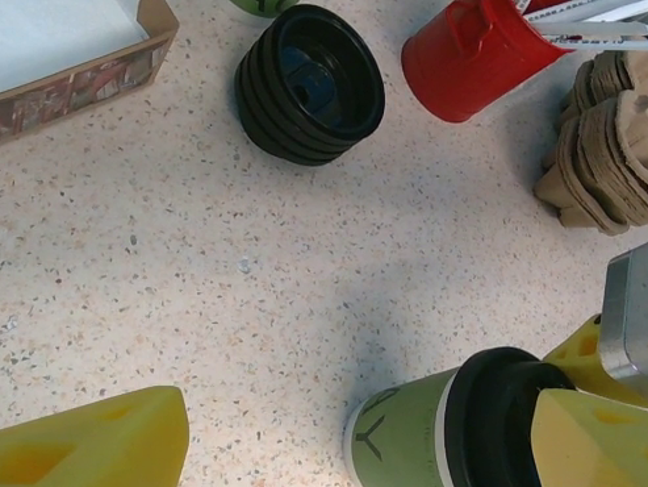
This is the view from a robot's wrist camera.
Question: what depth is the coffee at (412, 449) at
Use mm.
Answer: 241 mm.

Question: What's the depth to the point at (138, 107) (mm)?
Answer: 303 mm.

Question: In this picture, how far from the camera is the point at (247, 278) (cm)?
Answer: 30.7 cm.

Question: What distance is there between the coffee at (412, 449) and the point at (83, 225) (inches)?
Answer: 7.8 in.

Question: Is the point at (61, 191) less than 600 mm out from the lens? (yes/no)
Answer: Yes.

